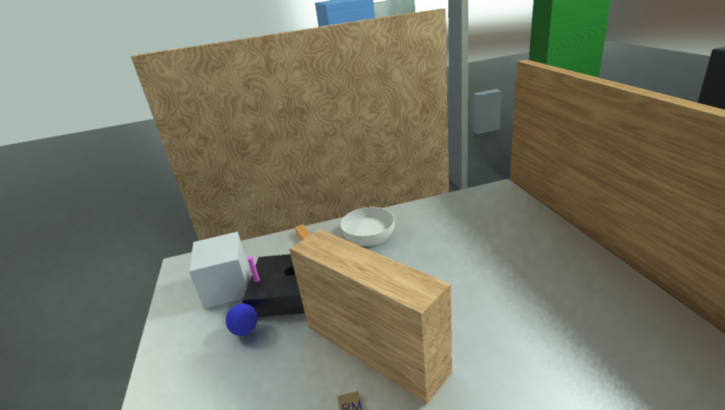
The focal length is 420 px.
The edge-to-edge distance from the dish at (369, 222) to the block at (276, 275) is 3.1 inches.
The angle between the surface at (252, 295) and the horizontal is 1°.
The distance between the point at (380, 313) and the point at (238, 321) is 8.7 inches.
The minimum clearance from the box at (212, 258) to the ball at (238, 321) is 2.0 inches.
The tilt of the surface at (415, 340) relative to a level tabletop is 90°.
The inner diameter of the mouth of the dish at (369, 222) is 3.8 inches.
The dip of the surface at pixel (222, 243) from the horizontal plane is 0°.
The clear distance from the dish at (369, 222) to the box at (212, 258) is 6.8 inches.
